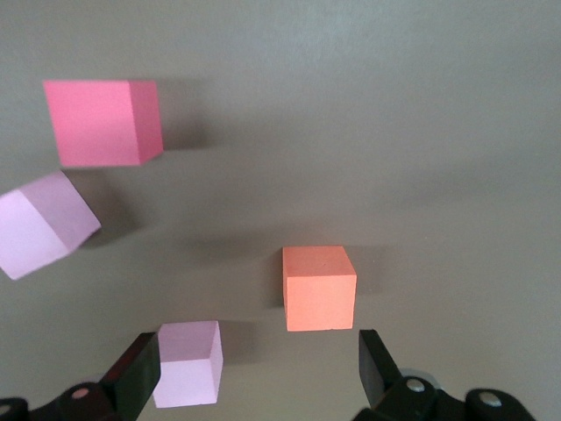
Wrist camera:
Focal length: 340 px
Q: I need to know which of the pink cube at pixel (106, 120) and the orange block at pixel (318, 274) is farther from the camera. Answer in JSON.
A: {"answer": "orange block"}
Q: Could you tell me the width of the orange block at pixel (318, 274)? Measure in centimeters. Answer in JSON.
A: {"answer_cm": 6.4}
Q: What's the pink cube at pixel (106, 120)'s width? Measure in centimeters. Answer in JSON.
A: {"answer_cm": 7.8}
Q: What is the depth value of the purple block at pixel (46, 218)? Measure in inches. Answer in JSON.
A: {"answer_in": 10.6}
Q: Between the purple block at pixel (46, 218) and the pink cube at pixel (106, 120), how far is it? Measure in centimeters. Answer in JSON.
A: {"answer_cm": 10.0}
